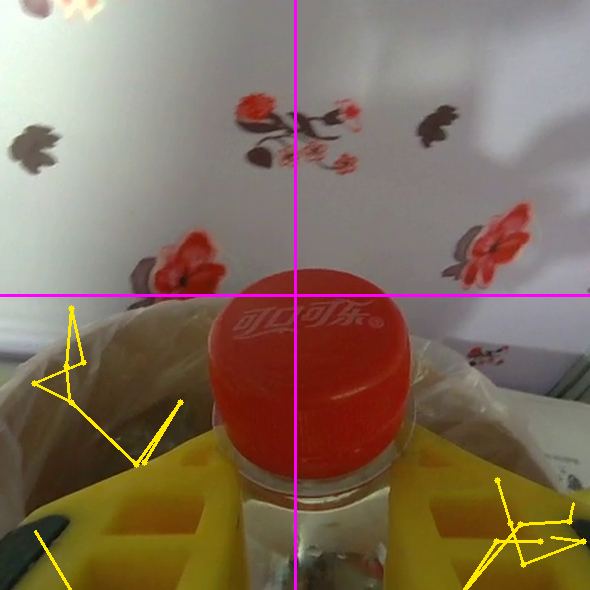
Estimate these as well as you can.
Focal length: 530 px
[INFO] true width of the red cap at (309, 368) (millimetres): 27
